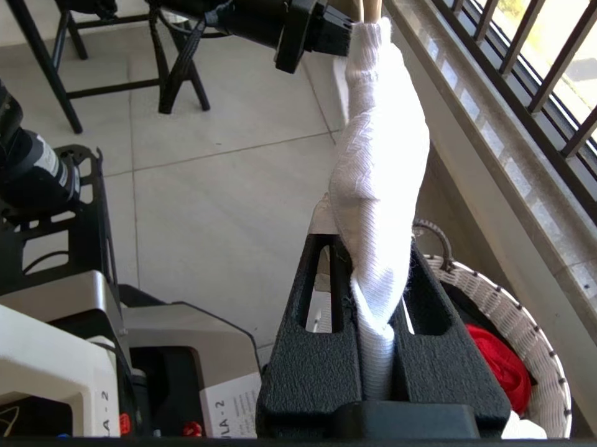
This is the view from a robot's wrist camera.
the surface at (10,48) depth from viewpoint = 156.3 cm.
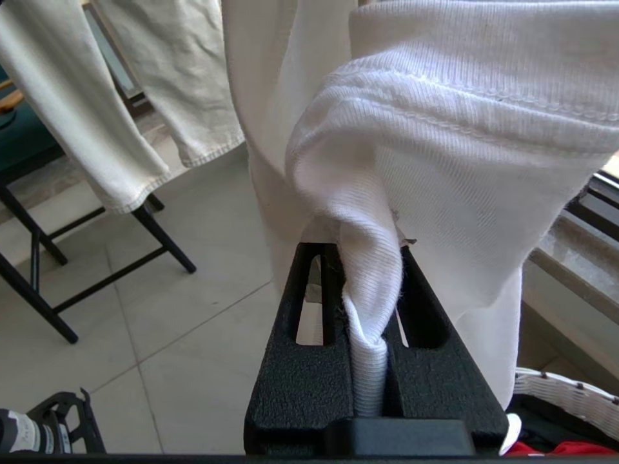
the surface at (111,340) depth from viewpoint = 122.5 cm.
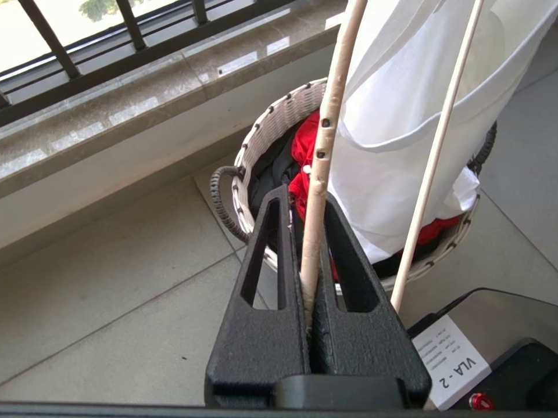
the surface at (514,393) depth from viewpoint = 54.8 cm.
